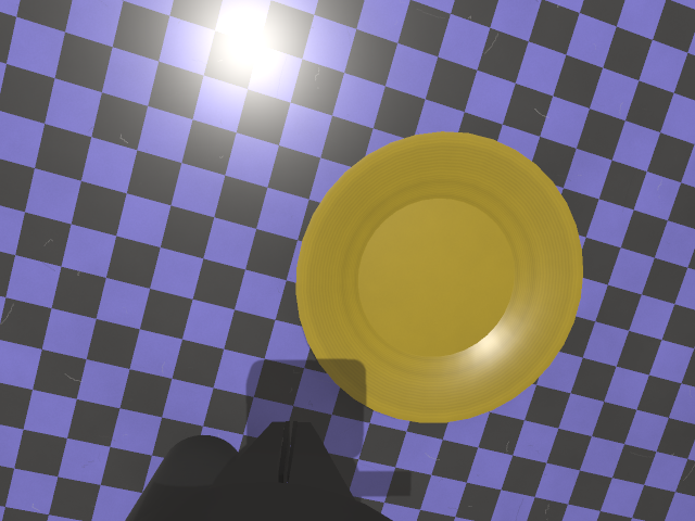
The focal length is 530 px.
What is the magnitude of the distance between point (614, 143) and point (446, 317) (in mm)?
144

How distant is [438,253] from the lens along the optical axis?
31.4 centimetres

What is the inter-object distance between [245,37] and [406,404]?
22.4 cm

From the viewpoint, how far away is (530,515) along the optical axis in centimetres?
35.1

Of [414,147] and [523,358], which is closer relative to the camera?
[414,147]

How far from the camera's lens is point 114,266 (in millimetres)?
293

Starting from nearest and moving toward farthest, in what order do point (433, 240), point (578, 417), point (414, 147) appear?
point (414, 147)
point (433, 240)
point (578, 417)

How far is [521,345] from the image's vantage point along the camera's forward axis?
1.054 feet

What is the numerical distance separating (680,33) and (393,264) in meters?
0.22

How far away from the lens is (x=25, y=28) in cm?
27.0

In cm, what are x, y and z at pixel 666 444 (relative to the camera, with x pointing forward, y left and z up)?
(35.8, -21.0, -12.1)

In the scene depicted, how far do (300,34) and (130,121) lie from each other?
103 mm

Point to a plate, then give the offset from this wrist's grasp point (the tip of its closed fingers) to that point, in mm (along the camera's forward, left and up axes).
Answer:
(439, 277), offset (158, -70, 42)

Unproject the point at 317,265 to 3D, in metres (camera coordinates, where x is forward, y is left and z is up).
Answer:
(0.295, 0.017, -0.003)

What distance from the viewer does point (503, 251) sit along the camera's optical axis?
1.047 feet

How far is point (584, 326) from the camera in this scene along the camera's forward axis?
1.108ft

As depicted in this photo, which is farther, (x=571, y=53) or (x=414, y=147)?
(x=571, y=53)

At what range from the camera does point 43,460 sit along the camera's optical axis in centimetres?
30.2
